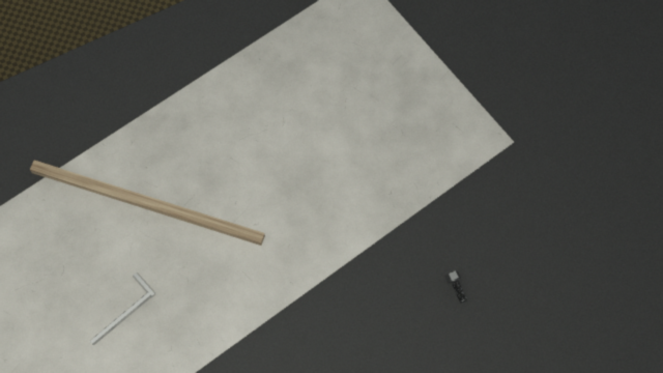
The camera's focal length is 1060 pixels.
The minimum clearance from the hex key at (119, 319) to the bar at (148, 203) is 6.4 centimetres.
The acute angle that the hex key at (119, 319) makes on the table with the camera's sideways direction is 43°.
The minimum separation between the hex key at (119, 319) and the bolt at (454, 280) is 28.1 centimetres.
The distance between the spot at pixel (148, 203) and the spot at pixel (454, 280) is 31.1 centimetres.
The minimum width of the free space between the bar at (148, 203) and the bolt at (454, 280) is 18.1 centimetres.
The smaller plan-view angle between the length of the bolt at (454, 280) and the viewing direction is 23°.
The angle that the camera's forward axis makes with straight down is 22°.
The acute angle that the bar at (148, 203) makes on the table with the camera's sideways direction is 18°.
